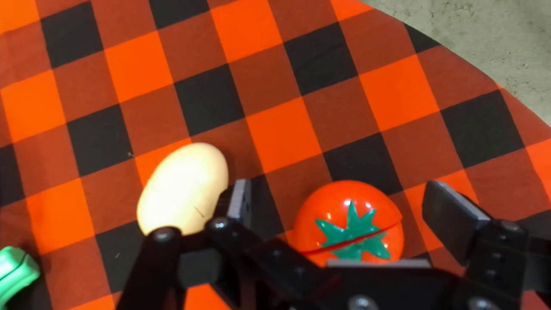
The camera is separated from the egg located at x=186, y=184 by 18 centimetres.
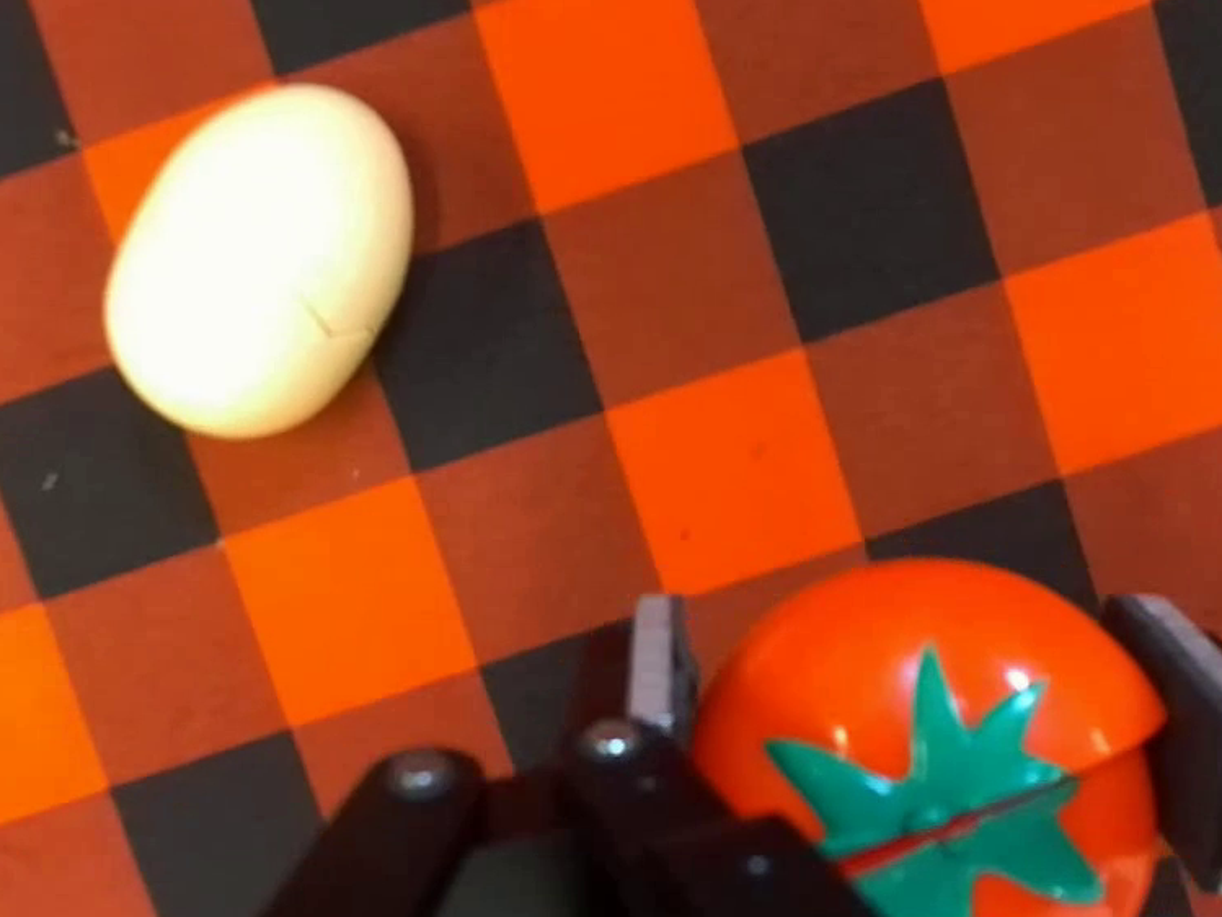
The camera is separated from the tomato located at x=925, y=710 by 14 centimetres.
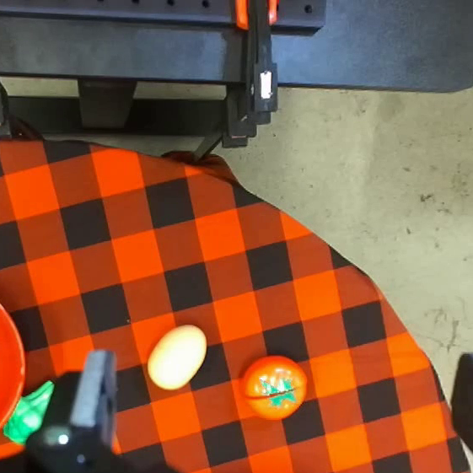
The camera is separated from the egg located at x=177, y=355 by 57 centimetres.
